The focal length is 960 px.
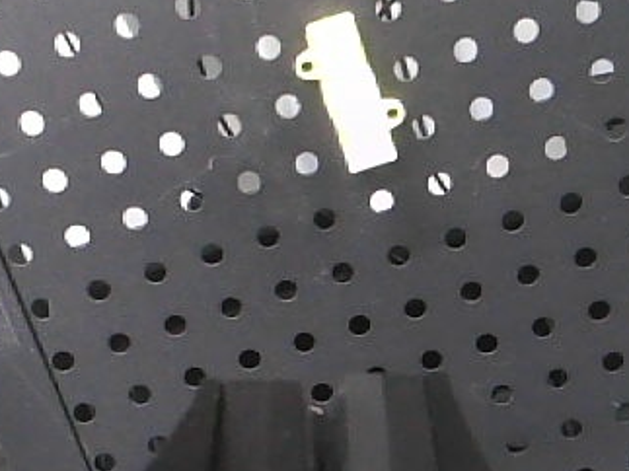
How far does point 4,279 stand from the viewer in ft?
0.794

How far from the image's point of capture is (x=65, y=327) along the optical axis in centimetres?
25.7

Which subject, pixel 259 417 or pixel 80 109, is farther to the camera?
pixel 80 109

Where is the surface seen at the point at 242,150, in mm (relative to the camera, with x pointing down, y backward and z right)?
(-21, -241, -18)

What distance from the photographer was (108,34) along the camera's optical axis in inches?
9.22

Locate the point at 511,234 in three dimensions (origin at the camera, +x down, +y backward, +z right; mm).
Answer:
(0, -252, 52)

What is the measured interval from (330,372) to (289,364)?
0.019 meters

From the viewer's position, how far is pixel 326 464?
99mm

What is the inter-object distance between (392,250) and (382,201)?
1.5 cm

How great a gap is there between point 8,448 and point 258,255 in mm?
82

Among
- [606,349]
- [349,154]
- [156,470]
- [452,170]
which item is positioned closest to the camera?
[156,470]

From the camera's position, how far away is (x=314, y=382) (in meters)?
0.242

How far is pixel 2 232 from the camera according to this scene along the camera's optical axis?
23.1cm

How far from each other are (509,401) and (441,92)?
84mm

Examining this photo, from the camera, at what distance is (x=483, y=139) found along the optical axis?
0.243m

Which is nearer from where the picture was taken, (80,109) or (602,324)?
(80,109)

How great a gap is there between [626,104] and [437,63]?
5.0cm

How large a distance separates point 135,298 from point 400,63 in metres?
0.095

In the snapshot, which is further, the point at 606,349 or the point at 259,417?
the point at 606,349

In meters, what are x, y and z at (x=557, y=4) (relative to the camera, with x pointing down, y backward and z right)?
(-0.058, -0.239, 0.061)

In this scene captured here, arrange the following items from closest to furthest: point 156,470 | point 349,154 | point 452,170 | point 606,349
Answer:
point 156,470 → point 349,154 → point 452,170 → point 606,349

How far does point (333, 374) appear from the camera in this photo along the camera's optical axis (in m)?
0.241

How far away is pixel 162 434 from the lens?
243 mm
